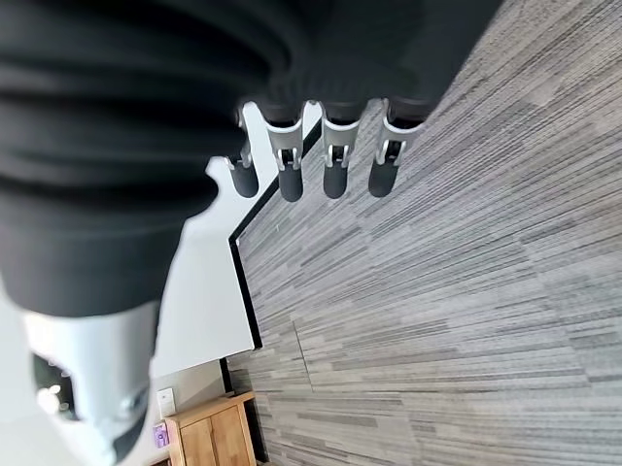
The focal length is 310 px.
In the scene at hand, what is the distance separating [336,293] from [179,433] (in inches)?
38.00

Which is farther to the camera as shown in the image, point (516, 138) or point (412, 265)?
point (412, 265)

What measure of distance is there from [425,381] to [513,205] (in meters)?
0.460

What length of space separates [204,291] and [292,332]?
1.541 feet

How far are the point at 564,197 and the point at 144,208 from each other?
678 millimetres

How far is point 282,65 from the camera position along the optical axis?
0.066 metres

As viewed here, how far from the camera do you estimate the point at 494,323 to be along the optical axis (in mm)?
629

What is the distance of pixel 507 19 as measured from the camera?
0.564m

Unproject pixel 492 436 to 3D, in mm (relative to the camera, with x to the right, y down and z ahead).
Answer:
(413, 398, 647)

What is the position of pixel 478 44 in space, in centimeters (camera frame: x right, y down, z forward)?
(36.1, -40.4, 60.7)

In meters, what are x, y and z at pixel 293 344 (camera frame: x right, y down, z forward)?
(-0.013, 0.384, 1.220)

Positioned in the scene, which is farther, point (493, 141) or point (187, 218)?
point (493, 141)

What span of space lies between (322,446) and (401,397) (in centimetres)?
47.4

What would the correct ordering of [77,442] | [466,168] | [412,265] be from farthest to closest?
[412,265] → [466,168] → [77,442]

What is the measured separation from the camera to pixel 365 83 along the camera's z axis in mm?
77

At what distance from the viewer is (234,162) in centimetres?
14.4

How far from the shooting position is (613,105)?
463 millimetres

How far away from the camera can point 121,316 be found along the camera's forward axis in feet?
0.251

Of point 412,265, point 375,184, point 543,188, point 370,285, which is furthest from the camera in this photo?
point 370,285

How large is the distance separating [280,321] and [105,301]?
49.26 inches

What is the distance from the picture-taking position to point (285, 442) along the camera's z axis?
1322mm

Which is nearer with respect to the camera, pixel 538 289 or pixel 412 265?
pixel 538 289

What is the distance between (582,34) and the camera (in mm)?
481
